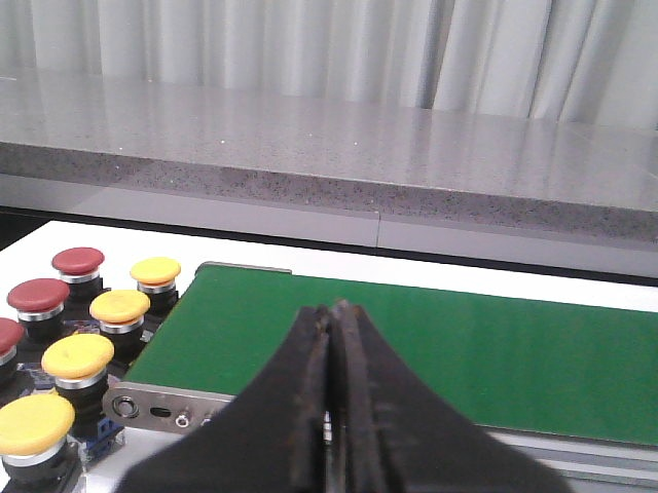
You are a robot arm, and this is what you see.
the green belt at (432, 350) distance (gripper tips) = 240 mm.
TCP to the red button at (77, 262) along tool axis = 270 mm.
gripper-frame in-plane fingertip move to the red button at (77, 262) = 193 mm left / 95 mm down.
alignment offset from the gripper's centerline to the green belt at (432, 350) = 72 mm right / 126 mm down.
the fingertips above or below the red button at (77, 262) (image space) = Below.
